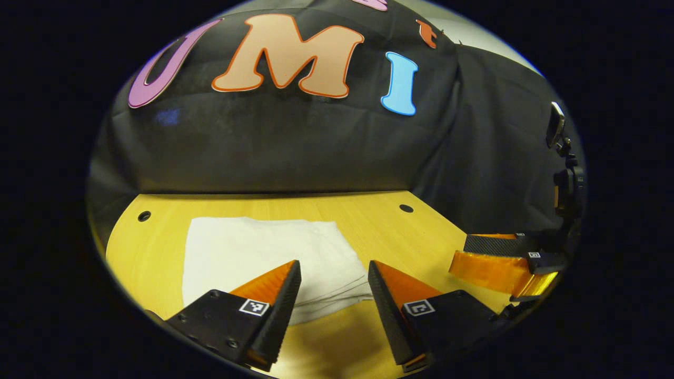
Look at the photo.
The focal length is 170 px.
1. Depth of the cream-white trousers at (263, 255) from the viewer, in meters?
0.252 m.
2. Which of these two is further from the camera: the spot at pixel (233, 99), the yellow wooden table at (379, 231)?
The yellow wooden table at (379, 231).
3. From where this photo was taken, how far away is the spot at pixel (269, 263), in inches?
9.4 in.
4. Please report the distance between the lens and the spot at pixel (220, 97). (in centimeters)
25.3 cm.
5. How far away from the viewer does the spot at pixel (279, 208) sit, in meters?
0.461 m.
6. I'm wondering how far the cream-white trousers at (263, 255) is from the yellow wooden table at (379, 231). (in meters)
0.303 m.
